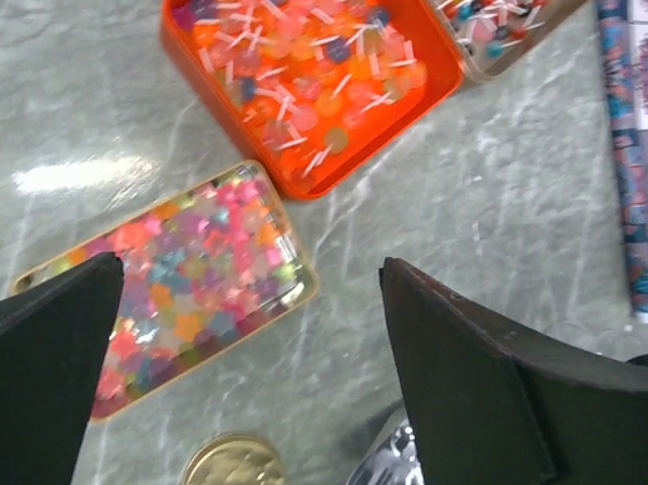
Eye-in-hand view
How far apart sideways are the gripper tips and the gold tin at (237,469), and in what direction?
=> left: 21mm
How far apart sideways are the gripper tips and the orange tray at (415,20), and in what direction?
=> right: 124mm
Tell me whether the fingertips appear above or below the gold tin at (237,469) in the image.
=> above
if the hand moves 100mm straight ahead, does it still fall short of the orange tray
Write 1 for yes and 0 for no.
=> 1
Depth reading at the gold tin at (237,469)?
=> 398mm
